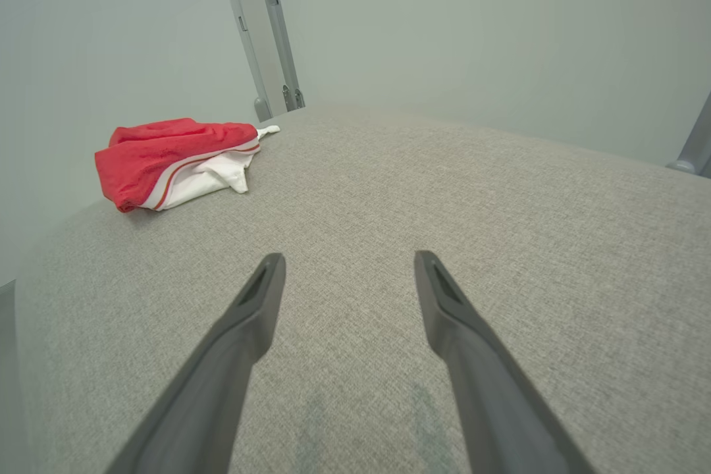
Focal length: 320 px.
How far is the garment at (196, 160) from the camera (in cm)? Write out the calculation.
True span ≈ 15.7 cm
Edge pixels: (99, 174), (255, 152)
Span in pixels = √((255 - 99)² + (174 - 152)²) = 158 px
Depth = focal length · true span / span in pixels = 320 · 15.7 / 158 = 31.8 cm
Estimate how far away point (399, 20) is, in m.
0.675
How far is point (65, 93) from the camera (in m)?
0.681
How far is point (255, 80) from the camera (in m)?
0.965
